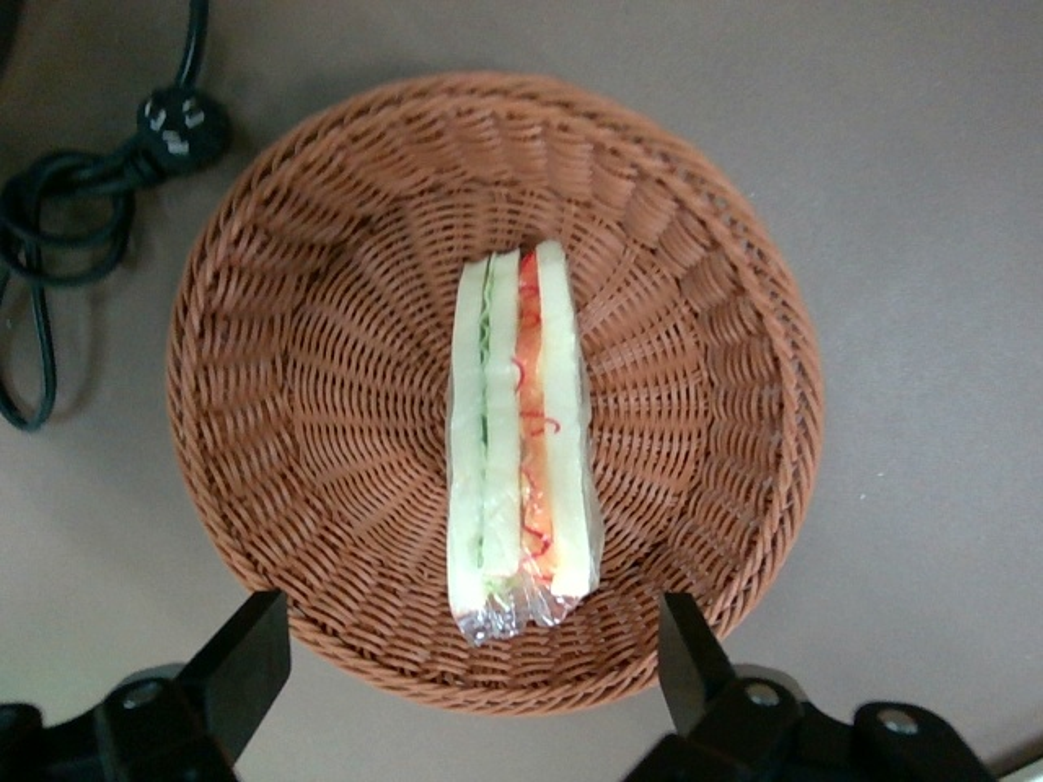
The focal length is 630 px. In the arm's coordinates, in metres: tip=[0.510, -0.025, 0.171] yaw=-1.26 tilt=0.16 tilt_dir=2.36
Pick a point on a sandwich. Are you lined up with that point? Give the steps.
Sandwich: pixel (523, 440)
Where the gripper would land: (523, 485)
Offset right in the image ~ -0.001 m
Offset up in the image ~ 0.015 m
Image right, in the arm's axes = (cos(yaw), sin(yaw)) = (cos(-1.26), sin(-1.26)) = (0.306, -0.952)
Image up, in the arm's axes = (-sin(yaw), cos(yaw)) = (0.952, 0.306)
Move = offset right * image right + offset up * image up = -0.001 * (0.306, -0.952) + 0.015 * (0.952, 0.306) = (0.014, 0.006) m
Goal = tip + move = (0.510, -0.025) + (0.014, 0.006) = (0.524, -0.019) m
Length of the move = sqrt(0.014**2 + 0.006**2) = 0.015 m
Lined up (within 0.02 m)? 0.015 < 0.02, so yes
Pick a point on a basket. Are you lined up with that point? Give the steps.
Basket: pixel (310, 409)
Where the gripper would land: (523, 485)
Offset right in the image ~ -0.125 m
Offset up in the image ~ 0.007 m
Image right, in the arm's axes = (cos(yaw), sin(yaw)) = (cos(-1.26), sin(-1.26)) = (0.306, -0.952)
Image up, in the arm's axes = (-sin(yaw), cos(yaw)) = (0.952, 0.306)
Move = offset right * image right + offset up * image up = -0.125 * (0.306, -0.952) + 0.007 * (0.952, 0.306) = (-0.032, 0.121) m
Goal = tip + move = (0.510, -0.025) + (-0.032, 0.121) = (0.478, 0.096) m
Length of the move = sqrt((-0.032)**2 + 0.121**2) = 0.125 m
Lined up (within 0.02 m)? 0.125 >= 0.02, so no
